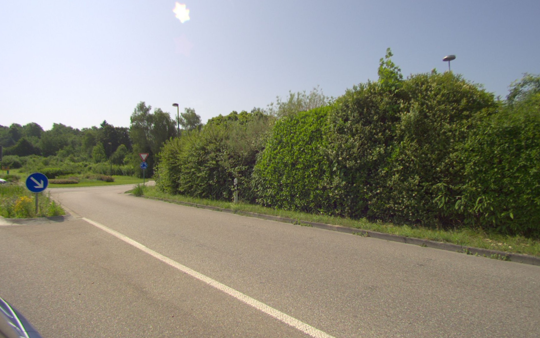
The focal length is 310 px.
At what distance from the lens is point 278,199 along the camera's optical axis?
10539 millimetres

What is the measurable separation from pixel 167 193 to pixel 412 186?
13.1m

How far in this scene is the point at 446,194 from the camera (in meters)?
6.70

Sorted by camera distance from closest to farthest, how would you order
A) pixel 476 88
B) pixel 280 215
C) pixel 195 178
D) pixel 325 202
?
pixel 476 88 < pixel 325 202 < pixel 280 215 < pixel 195 178

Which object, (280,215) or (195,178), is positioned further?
(195,178)

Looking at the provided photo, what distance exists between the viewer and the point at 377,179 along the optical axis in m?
7.92

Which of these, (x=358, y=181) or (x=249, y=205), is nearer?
(x=358, y=181)

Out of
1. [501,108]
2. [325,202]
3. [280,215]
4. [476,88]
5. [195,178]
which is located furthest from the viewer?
[195,178]

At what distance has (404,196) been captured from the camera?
7.38 m

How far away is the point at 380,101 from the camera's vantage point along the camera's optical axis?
8026mm

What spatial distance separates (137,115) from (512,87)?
3077 inches

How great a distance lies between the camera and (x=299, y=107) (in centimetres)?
1157

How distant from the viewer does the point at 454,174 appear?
6.83m

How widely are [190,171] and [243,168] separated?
3.12m

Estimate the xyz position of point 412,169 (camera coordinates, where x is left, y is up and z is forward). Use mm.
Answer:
(-3286, 1, 7222)

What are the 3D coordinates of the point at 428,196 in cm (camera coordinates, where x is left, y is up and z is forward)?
(-360, -61, 714)

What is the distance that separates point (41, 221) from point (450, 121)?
1096cm

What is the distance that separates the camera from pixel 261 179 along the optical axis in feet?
37.0

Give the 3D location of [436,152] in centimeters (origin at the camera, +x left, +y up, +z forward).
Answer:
(-365, 36, 688)

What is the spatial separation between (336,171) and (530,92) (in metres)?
4.67

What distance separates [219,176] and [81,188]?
100 ft

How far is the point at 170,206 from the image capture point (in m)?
15.2

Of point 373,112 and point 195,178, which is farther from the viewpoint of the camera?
point 195,178
